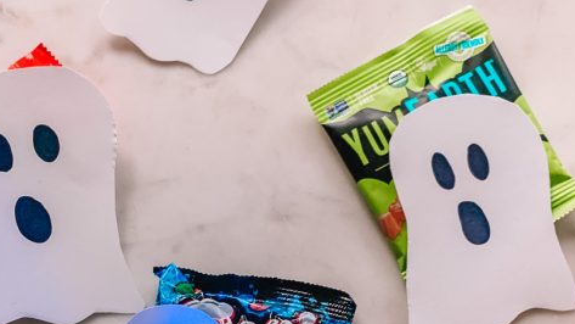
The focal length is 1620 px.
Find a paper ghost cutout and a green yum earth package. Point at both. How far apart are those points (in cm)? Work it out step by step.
Paper ghost cutout: at (39, 199), depth ≈ 63.1 cm
Green yum earth package: at (412, 88), depth ≈ 63.5 cm
Gap across the image ≈ 15.2 cm
Depth gap = 63.5 - 63.1 = 0.4 cm
Straight-line distance = √(gap across the image² + depth gap²) = √(15.2² + 0.4²) = 15.2 cm
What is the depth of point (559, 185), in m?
0.635
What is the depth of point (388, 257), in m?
0.638
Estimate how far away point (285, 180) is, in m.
0.640
